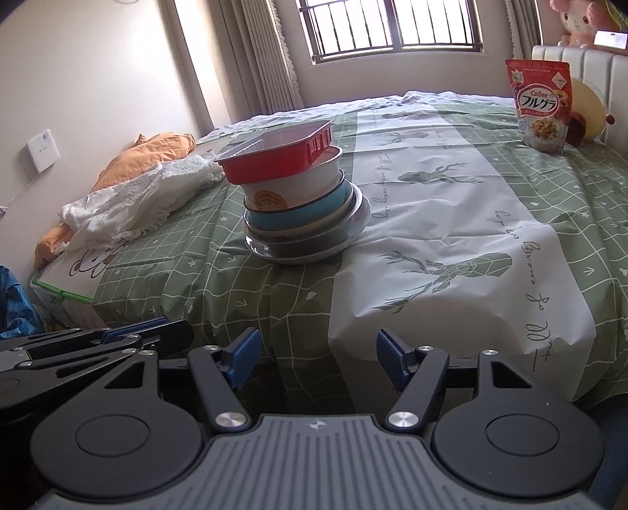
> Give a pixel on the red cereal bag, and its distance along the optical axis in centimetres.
(540,103), 50cm
